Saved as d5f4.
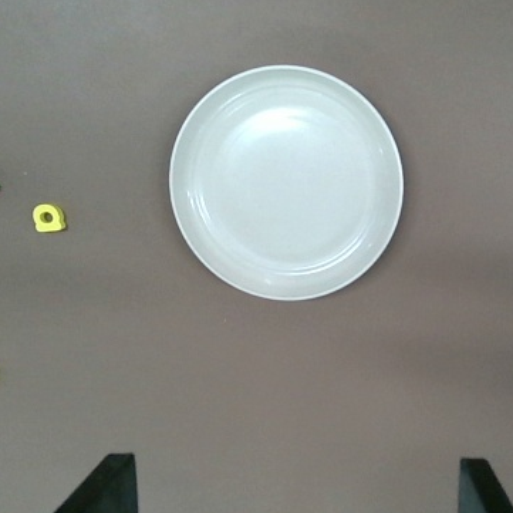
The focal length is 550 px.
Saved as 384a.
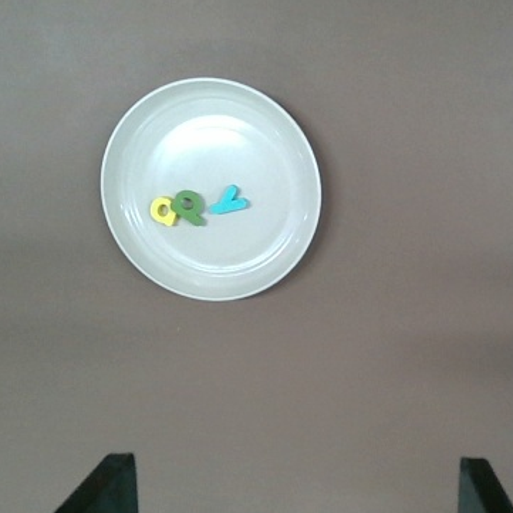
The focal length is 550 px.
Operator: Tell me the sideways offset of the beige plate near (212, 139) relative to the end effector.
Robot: The off-center distance of the beige plate near (212, 139) from the gripper centerline is 4.0 inches left.
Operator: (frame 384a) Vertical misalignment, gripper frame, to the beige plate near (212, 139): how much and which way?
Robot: Looking through the wrist camera, the vertical separation between the gripper's forward line and the beige plate near (212, 139) is 5.4 inches up.
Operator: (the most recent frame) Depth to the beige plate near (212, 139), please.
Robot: The depth at the beige plate near (212, 139) is 19.6 inches.
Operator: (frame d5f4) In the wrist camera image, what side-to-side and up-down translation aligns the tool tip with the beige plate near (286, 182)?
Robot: The gripper is lined up with the beige plate near (286, 182) once it moves 1.3 inches left and 3.9 inches up.
